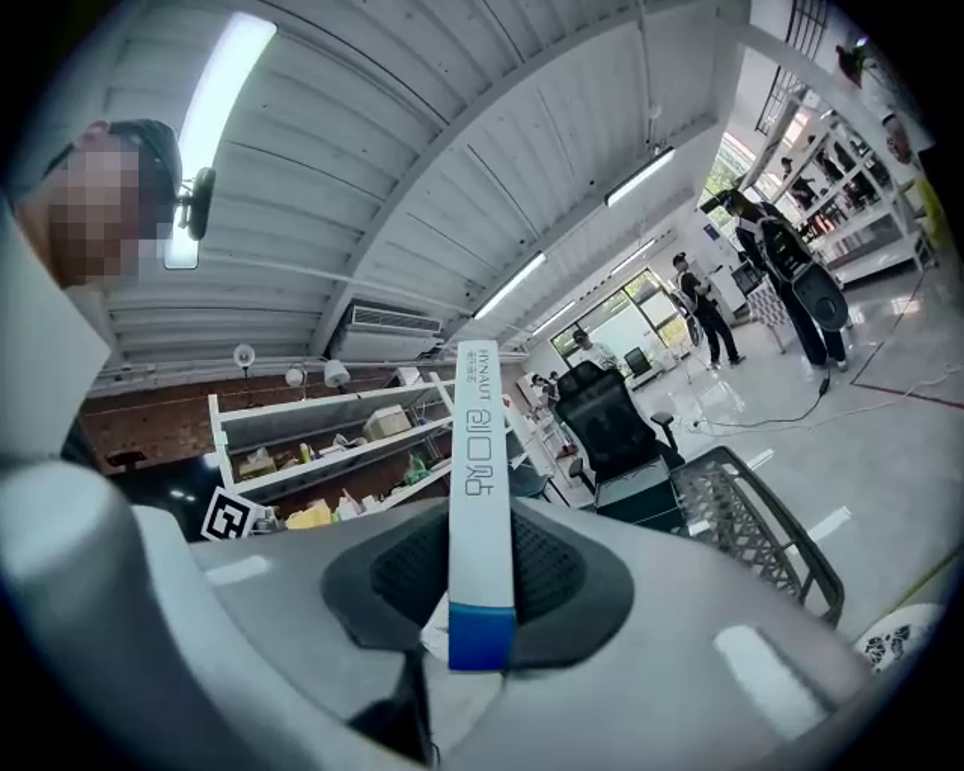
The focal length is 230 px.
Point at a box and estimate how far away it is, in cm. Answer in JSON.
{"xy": [389, 422], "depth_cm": 169.2}
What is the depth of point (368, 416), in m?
2.170
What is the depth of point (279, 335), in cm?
179.7
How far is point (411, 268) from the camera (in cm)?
215.9
